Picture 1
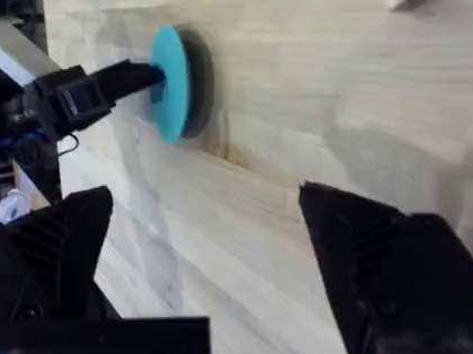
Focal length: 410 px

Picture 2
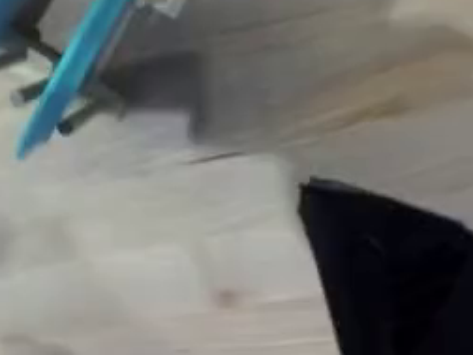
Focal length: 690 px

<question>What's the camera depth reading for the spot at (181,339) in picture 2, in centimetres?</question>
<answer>41.8 cm.</answer>
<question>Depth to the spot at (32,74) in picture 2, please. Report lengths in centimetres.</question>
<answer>37.1 cm.</answer>
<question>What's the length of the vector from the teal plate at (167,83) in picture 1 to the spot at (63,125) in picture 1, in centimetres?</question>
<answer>11.7 cm.</answer>
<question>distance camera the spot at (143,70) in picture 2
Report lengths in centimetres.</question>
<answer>37.1 cm.</answer>
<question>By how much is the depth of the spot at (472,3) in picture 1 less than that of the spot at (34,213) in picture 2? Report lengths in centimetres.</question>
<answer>20.1 cm.</answer>
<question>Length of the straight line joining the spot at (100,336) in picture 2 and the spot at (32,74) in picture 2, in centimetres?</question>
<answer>16.7 cm.</answer>
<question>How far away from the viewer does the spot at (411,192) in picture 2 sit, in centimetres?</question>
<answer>38.3 cm.</answer>
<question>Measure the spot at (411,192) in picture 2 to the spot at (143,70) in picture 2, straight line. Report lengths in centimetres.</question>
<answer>15.8 cm.</answer>
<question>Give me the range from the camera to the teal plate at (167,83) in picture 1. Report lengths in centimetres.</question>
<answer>41.5 cm.</answer>
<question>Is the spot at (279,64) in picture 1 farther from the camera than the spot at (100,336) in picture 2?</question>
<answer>Nope.</answer>
